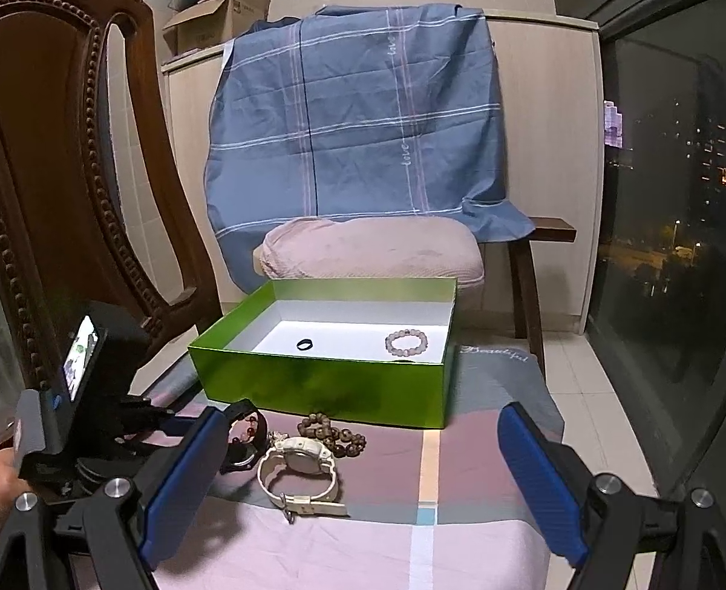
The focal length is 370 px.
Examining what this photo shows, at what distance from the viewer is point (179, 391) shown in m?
0.38

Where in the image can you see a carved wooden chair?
[26, 157]

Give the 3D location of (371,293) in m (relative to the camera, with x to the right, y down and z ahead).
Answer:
(0.012, -0.003, 0.509)

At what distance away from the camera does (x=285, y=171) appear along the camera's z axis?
1.11m

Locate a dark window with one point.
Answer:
(703, 218)

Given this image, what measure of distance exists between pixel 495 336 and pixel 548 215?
0.46m

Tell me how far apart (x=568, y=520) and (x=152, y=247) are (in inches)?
57.62

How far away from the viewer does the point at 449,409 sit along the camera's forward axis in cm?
34.2

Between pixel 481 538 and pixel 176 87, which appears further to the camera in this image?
pixel 176 87

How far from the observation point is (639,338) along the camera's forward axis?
0.84 m

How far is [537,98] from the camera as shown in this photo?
3.066 ft

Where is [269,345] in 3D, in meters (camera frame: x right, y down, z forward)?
(-0.130, 0.069, 0.504)

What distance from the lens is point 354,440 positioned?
1.030 ft

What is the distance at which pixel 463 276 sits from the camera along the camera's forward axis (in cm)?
51.6

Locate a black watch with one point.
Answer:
(244, 447)

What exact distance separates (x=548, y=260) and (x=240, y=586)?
4.010 ft

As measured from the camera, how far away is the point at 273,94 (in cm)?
105.4

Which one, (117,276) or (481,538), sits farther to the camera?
(117,276)

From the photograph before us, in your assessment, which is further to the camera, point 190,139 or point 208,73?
point 190,139

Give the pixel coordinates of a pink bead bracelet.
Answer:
(406,342)

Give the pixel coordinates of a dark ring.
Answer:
(304, 345)

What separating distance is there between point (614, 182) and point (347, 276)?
3.297ft

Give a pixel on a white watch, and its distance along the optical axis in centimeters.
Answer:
[301,466], 28.3 centimeters
